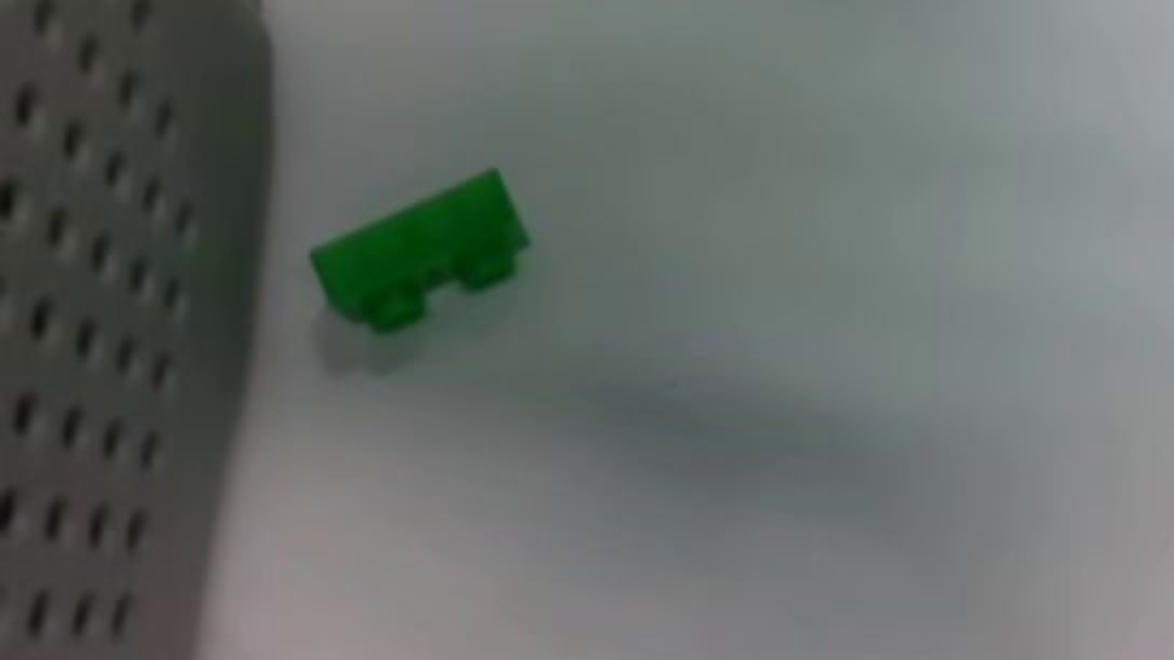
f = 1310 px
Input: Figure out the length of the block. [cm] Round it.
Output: Approximately 3 centimetres
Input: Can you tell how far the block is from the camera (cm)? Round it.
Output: Approximately 20 centimetres
